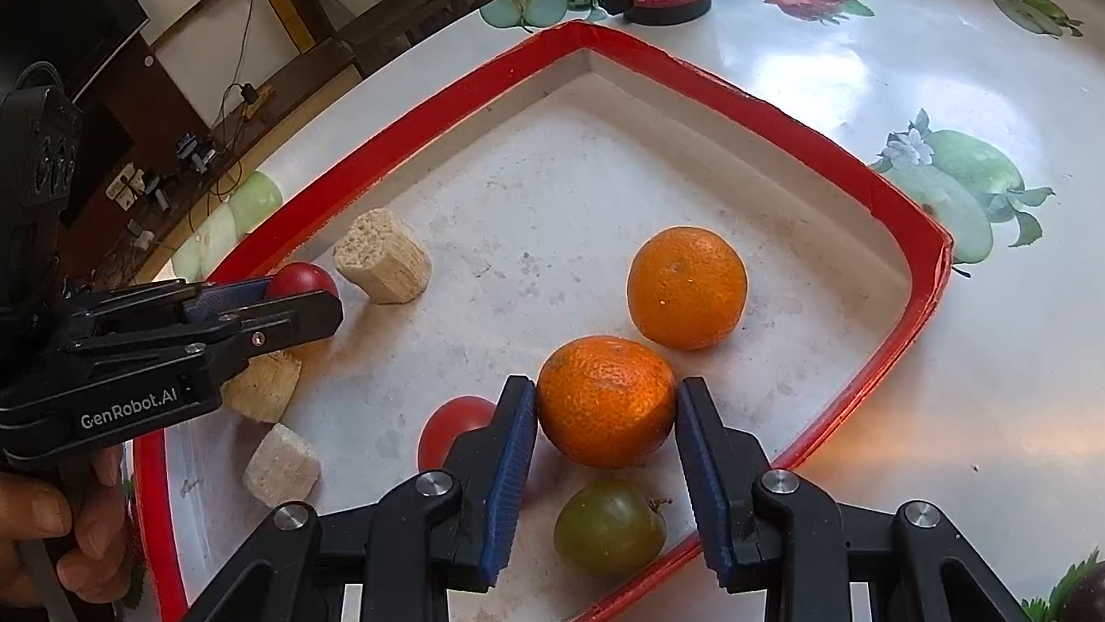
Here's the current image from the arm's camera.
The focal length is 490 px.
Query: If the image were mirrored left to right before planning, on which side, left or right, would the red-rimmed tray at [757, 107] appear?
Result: left
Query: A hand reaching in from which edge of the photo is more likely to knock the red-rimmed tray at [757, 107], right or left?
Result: right
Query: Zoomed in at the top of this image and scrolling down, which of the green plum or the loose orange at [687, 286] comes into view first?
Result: the loose orange
